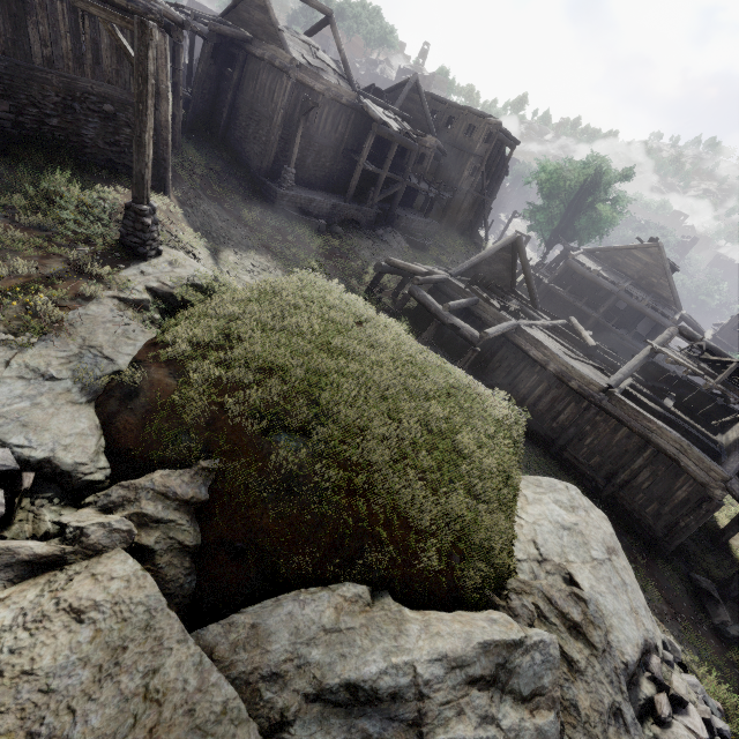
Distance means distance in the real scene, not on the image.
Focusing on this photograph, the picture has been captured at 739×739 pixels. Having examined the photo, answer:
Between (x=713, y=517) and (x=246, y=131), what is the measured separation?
108ft

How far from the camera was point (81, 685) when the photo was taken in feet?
12.1

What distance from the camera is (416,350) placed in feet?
33.6

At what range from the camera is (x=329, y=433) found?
6.95 meters

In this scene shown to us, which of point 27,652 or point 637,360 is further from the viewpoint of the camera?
point 637,360

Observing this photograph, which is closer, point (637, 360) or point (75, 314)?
point (75, 314)

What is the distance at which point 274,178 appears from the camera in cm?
2283

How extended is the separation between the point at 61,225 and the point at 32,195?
1.83 m

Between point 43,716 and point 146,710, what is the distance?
87 centimetres

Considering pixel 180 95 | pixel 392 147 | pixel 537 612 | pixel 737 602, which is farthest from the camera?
pixel 392 147

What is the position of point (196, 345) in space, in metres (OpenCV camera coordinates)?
(-3.51, -0.48, 7.52)

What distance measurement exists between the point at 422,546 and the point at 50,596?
16.6ft

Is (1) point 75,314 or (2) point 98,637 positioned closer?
(2) point 98,637

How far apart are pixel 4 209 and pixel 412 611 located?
12432mm

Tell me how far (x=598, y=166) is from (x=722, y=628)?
39612mm

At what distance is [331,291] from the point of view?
1070 cm

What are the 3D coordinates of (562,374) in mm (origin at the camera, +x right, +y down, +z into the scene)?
(8277, 222, 15812)

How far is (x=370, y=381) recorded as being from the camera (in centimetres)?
815

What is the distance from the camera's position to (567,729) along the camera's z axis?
612 centimetres

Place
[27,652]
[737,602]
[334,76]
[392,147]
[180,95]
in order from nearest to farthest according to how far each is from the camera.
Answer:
[27,652] → [737,602] → [180,95] → [334,76] → [392,147]

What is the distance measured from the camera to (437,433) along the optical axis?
796cm

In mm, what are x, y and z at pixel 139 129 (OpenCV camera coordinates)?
(-5119, -5324, 8211)

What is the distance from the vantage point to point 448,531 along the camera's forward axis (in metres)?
6.63
